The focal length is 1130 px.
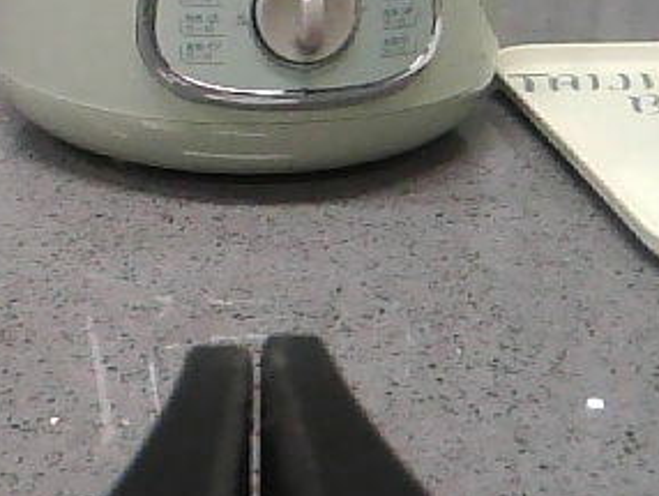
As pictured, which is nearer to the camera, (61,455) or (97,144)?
(61,455)

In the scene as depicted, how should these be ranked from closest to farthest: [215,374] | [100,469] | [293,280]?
[215,374] < [100,469] < [293,280]

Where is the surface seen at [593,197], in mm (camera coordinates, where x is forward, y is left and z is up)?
(493, -111, 22)

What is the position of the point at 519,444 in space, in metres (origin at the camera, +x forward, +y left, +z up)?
(0.337, -0.053, -0.055)

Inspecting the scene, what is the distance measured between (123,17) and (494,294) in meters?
0.175

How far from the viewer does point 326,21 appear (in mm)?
428

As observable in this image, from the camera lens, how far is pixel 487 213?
474 millimetres

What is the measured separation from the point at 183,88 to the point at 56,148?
0.107 m

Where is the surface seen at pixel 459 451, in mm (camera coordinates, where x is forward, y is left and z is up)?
(332, -36, -56)

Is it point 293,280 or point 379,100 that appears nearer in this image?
point 293,280

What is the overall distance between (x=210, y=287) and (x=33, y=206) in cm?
10.1

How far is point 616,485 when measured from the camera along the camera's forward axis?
0.323 m

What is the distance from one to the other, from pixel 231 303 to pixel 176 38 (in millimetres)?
107

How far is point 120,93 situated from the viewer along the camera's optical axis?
449 millimetres

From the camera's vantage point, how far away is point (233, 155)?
45.9 cm

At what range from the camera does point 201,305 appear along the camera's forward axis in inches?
15.58

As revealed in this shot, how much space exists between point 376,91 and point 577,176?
114mm

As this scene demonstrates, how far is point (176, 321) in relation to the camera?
385 mm

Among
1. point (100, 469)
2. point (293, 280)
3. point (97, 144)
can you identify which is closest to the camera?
point (100, 469)

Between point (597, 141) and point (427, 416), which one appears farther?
point (597, 141)

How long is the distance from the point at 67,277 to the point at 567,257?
18.7 centimetres

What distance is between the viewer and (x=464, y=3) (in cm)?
48.1

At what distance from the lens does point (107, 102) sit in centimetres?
45.3
